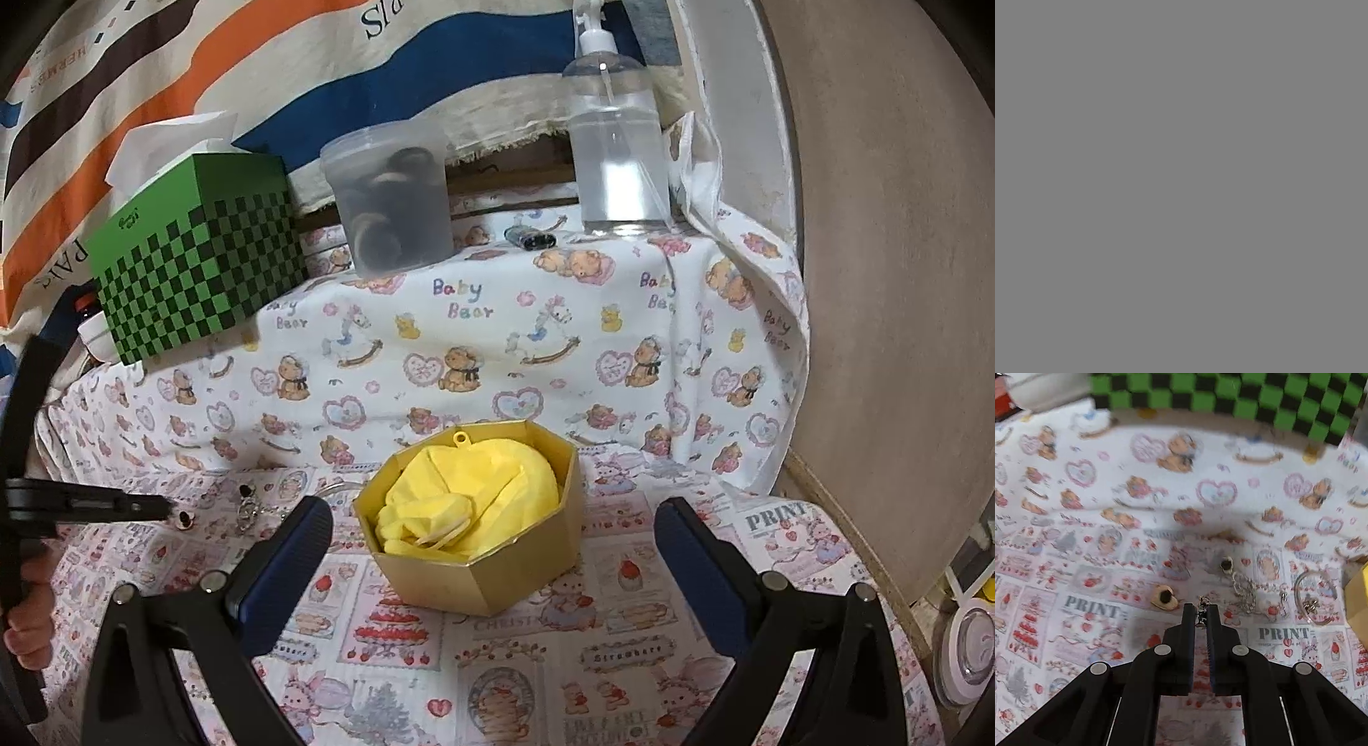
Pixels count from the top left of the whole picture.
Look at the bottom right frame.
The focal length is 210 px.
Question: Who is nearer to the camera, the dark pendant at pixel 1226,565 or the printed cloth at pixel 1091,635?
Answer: The printed cloth sits closer.

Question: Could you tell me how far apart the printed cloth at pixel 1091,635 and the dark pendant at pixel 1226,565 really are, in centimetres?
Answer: About 14.4 cm.

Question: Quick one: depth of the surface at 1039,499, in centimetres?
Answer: It's 20.3 cm away.

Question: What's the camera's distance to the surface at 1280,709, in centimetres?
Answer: Close to 4.1 cm.

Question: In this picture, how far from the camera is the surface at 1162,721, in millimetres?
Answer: Close to 117 mm.

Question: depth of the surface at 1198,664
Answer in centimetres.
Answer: Maybe 14.7 cm.

